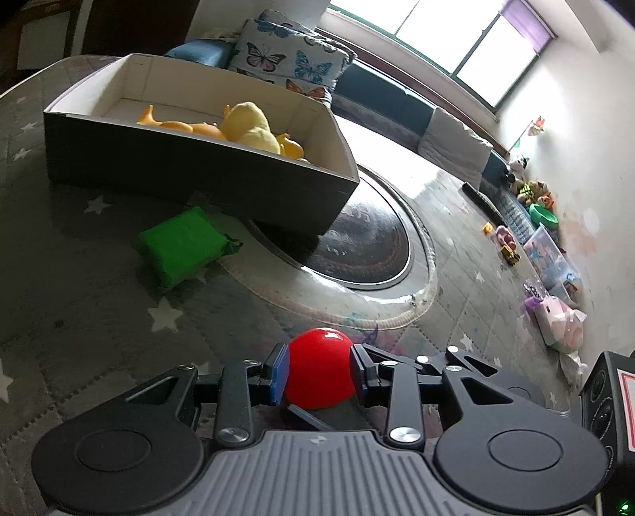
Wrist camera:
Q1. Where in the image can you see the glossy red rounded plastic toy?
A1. (x=320, y=367)

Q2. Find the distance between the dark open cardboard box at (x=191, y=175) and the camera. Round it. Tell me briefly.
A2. 8 inches from the camera.

